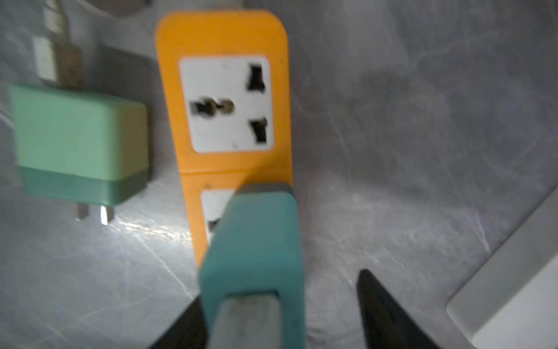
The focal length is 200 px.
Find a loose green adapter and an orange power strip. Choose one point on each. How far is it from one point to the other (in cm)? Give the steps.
Loose green adapter: at (78, 136), depth ≈ 8.5 cm
Orange power strip: at (223, 35), depth ≈ 7.2 cm
Offset across the image ≈ 7.5 cm
Depth offset = 8.5 − 7.2 = 1.3 cm
Distance = √(offset across the image² + depth offset²) = √(7.5² + 1.3²) = 7.6 cm
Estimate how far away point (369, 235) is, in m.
0.14
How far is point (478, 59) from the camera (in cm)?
11.5
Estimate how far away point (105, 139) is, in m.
0.09
